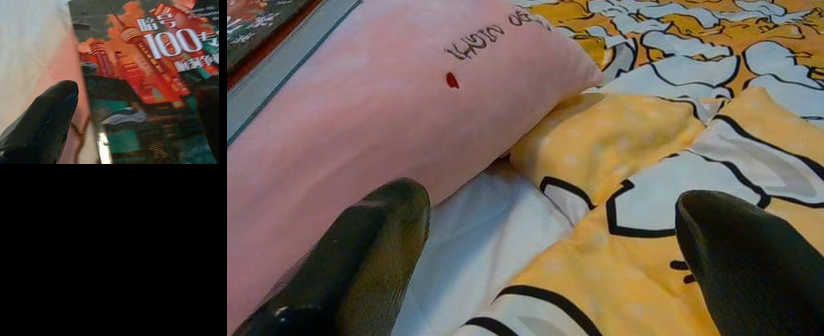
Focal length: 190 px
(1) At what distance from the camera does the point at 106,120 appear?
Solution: 0.122 metres.
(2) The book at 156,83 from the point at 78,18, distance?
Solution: 0.087 metres.
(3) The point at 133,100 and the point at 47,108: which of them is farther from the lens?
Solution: The point at 133,100.
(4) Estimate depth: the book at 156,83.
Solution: 0.131 metres.
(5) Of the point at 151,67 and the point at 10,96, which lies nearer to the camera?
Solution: The point at 151,67.
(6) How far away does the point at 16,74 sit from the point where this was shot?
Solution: 0.270 metres.
